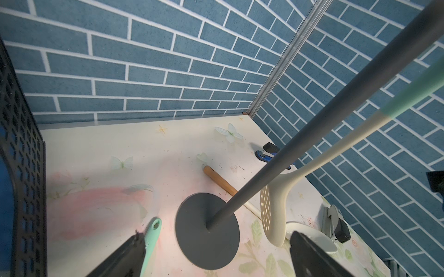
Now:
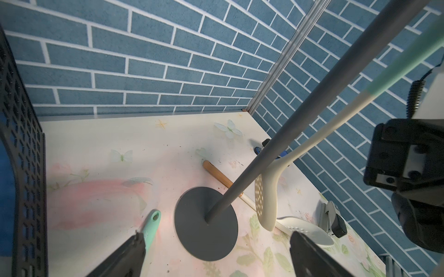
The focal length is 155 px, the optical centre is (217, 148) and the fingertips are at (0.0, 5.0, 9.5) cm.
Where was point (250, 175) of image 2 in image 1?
[256, 184]
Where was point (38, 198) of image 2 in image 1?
[37, 209]
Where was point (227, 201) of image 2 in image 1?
[230, 209]
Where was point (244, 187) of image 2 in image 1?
[250, 196]
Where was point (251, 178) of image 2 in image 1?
[257, 188]
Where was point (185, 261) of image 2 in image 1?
[186, 270]
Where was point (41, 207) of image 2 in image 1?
[40, 218]
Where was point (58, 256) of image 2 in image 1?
[57, 267]
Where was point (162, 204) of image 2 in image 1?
[163, 211]
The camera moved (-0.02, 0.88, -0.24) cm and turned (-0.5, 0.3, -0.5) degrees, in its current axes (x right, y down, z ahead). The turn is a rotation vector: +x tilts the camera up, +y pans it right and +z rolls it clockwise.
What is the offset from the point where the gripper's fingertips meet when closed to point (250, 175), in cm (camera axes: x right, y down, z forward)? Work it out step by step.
Same point in image 1: (256, 184)
Lens distortion: small
Without the rotation = (256, 184) rotated by (0.5, -0.3, 0.5) degrees = (255, 183)
Parallax in y = 183 - 175 = 8 px, too small to triangulate
Estimated depth ≈ 21.1 cm
Right of the camera ≈ 4.5 cm
Down from the camera ≈ 3.4 cm
Offset = (right, down, depth) - fingertips = (4.5, 3.4, 21.1) - (0.0, 5.0, 9.5) = (4.5, -1.6, 11.6) cm
Would closing now pinch that exact spot? no
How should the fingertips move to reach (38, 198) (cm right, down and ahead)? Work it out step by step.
Same point in image 1: (37, 209)
Lens distortion: small
Without the rotation = (37, 209) rotated by (0.5, -0.3, 0.5) degrees = (35, 206)
Parallax in y = 206 - 198 = 8 px, too small to triangulate
Estimated depth ≈ 20.6 cm
Right of the camera ≈ -23.8 cm
Down from the camera ≈ 6.1 cm
Offset = (right, down, depth) - fingertips = (-23.8, 6.1, 20.6) - (0.0, 5.0, 9.5) = (-23.8, 1.1, 11.1) cm
Would closing now pinch that exact spot? no
